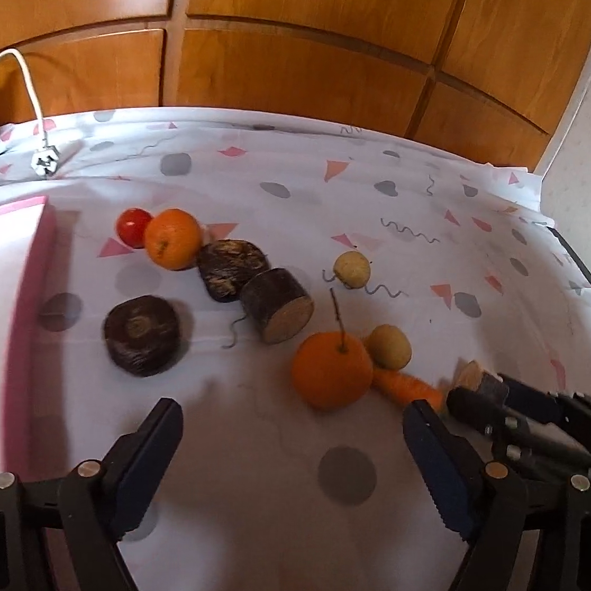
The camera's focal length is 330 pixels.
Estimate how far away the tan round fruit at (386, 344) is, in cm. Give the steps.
True span: about 2.9 cm
Edges: (376, 327), (401, 368)
Span in pixels = sqrt((401 - 376)^2 + (368 - 327)^2) = 48 px
Depth = focal length * true span / span in pixels = 330 * 2.9 / 48 = 19.9 cm
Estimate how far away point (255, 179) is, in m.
0.298
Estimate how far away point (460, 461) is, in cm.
7.2
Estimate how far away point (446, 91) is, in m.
0.409
